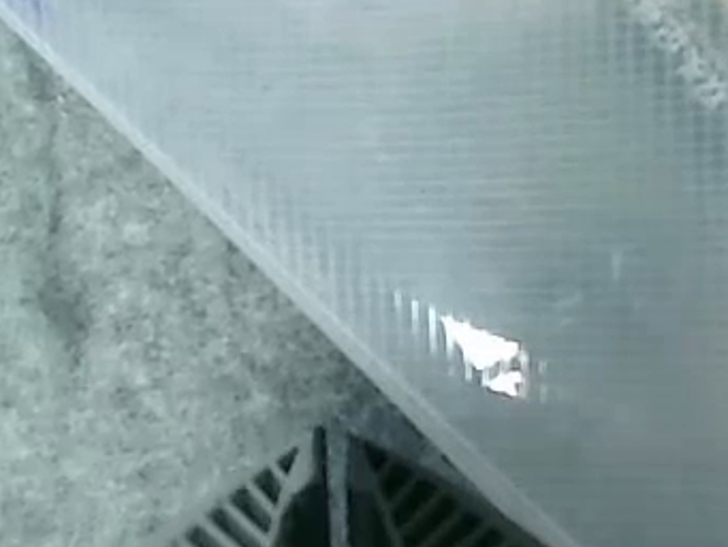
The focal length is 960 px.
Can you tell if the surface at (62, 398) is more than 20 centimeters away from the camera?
No.

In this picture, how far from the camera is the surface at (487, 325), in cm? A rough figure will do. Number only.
13

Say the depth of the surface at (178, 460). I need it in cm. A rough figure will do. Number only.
14

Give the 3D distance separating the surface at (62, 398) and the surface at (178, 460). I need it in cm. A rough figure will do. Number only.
2

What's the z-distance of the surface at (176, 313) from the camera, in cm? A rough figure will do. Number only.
14

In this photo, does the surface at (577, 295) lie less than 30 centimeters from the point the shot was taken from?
Yes.

